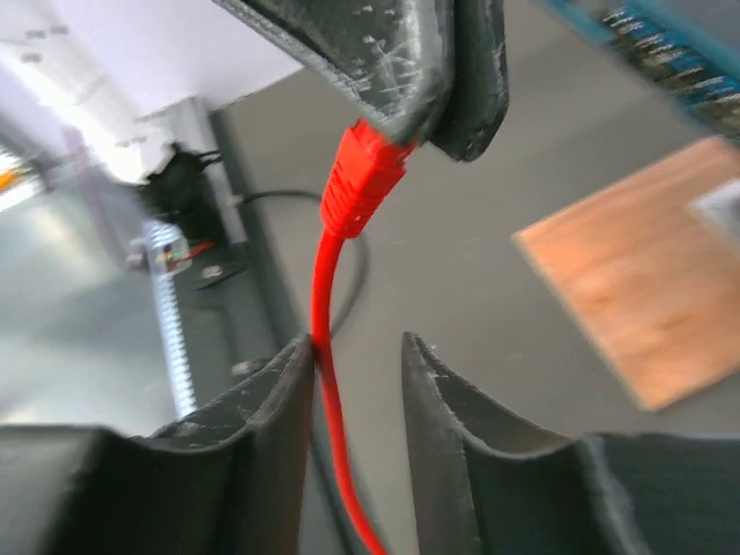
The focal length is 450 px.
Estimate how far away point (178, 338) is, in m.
0.568
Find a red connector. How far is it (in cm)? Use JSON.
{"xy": [368, 164], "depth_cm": 9.5}
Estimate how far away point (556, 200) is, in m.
0.534
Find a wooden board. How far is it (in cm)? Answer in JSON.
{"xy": [643, 274], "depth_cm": 46.2}
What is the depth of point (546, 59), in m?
0.644
